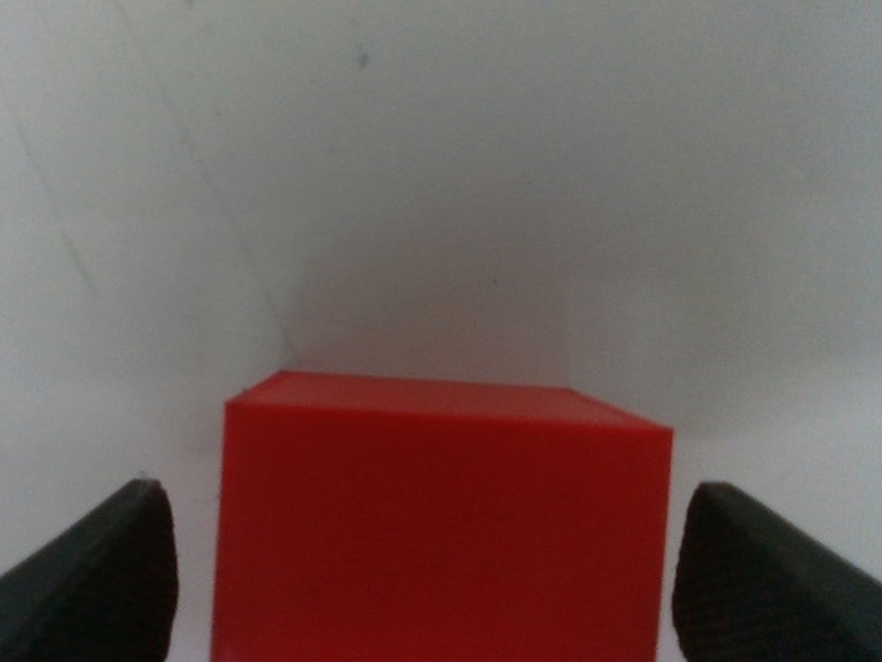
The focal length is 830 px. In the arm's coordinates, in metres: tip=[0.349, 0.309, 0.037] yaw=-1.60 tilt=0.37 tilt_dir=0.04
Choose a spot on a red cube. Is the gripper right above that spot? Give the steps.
Red cube: pixel (443, 525)
Spot straight below the gripper: (423, 550)
Offset right in the picture ≈ 0.002 m
Offset up in the picture ≈ 0.008 m
Picture right, in the arm's axes = (cos(yaw), sin(yaw)) = (cos(-1.60), sin(-1.60)) = (-0.029, -1.000)
Picture up, in the arm's axes = (-sin(yaw), cos(yaw)) = (1.000, -0.029)
Move = offset right * picture right + offset up * picture up = 0.002 * (-0.029, -1.000) + 0.008 * (1.000, -0.029) = (0.008, -0.002) m
Target = tip + move = (0.349, 0.309) + (0.008, -0.002) = (0.357, 0.307) m
Length of the move = sqrt(0.008^2 + (-0.002)^2) = 0.008 m
Lined up (within 0.02 m)? 0.008 < 0.02, so yes
